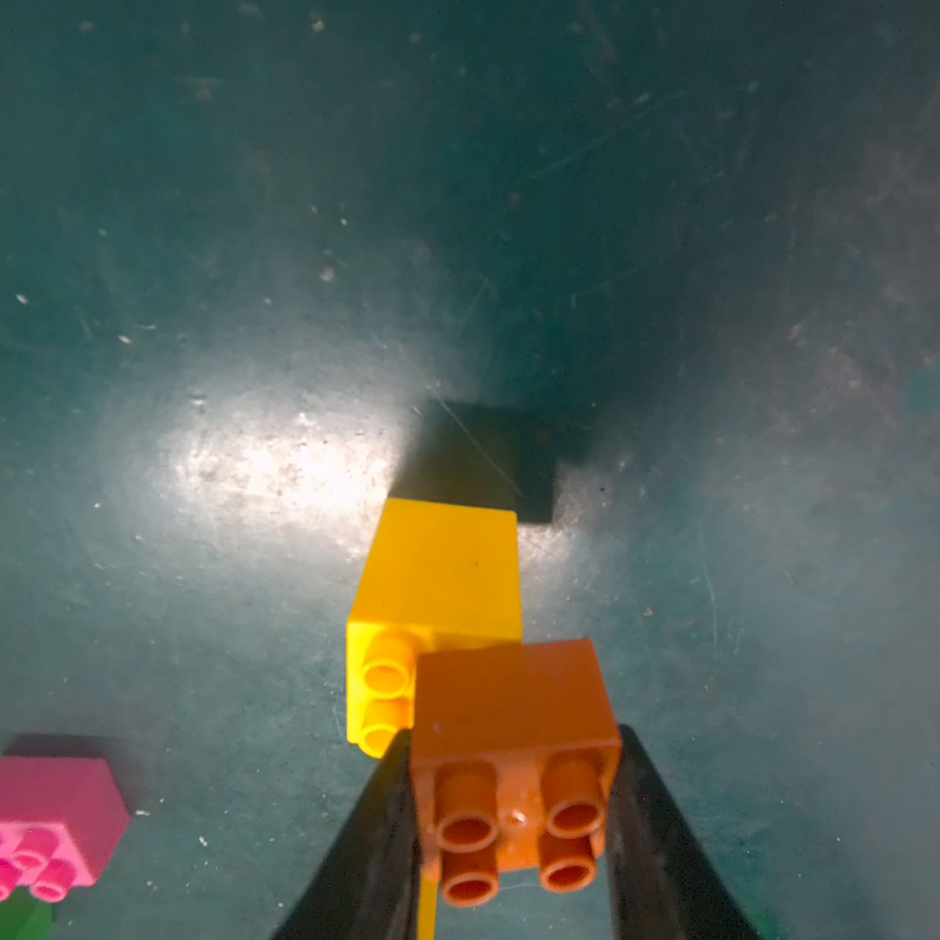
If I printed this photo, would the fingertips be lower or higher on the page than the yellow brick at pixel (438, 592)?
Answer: lower
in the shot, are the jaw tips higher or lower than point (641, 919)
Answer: higher
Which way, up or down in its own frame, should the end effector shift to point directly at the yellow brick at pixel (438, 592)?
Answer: up
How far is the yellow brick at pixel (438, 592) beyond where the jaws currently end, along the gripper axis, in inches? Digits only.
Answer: 0.7
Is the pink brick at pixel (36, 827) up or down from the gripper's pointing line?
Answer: down
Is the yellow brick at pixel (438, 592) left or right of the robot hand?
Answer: left
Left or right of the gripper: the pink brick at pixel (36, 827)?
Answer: left
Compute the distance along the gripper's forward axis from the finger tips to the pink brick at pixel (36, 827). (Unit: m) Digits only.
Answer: 0.027
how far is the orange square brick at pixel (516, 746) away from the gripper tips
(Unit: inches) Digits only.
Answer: 1.1
